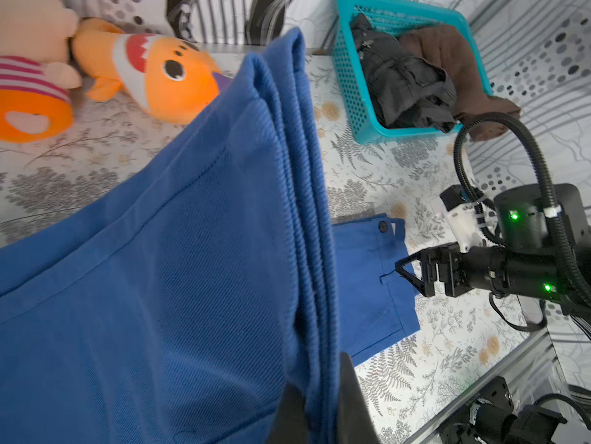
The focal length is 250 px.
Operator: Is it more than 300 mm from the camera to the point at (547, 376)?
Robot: Yes
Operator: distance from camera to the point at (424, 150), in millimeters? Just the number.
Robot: 562
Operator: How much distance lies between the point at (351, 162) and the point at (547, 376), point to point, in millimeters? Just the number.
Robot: 704
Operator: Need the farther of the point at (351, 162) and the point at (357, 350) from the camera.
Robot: point at (351, 162)
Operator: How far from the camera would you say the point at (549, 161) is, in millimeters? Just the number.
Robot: 530
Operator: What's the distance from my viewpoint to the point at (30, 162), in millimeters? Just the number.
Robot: 347
